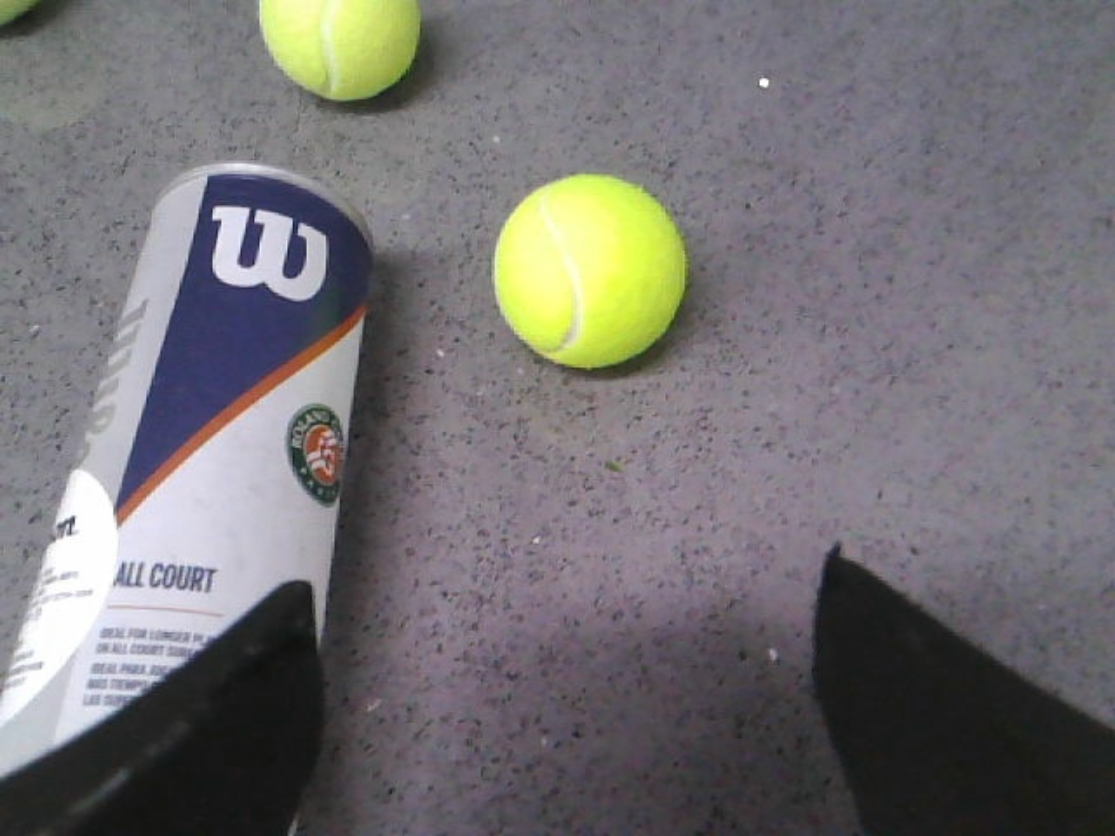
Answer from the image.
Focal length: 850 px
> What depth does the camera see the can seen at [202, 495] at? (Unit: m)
0.21m
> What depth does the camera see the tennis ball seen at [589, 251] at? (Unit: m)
0.26m
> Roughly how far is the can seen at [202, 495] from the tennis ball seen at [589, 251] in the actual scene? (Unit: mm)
130mm
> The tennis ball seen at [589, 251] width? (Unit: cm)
6cm
